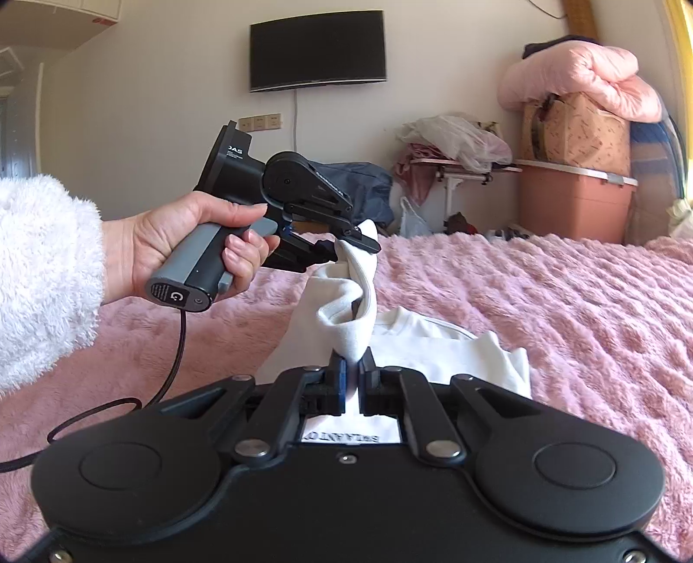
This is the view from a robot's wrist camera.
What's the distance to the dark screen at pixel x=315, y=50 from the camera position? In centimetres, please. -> Roughly 135.8 centimetres.
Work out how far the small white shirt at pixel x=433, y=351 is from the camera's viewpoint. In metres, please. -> Roughly 0.400 metres.
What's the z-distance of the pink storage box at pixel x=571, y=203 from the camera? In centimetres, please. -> Looks like 107.8 centimetres.
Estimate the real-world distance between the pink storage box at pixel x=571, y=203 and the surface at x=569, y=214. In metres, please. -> Around 0.050 metres.
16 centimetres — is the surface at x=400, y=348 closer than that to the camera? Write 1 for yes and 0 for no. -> 0
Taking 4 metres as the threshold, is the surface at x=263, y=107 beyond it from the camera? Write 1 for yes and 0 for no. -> 0
